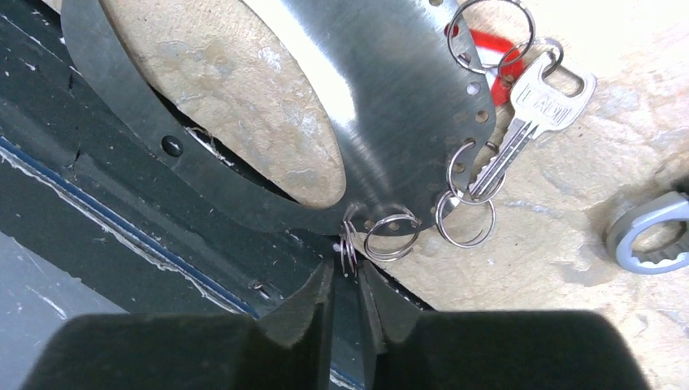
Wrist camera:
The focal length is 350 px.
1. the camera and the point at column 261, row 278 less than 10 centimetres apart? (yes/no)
no
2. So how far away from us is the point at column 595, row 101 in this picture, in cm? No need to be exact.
11
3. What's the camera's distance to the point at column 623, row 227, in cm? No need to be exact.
12
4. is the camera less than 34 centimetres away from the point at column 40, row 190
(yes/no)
yes
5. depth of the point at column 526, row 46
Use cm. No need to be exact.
11
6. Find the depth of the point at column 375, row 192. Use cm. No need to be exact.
14
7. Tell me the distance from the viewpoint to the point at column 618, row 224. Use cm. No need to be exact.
12
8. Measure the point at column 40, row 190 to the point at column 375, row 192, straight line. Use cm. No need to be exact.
15
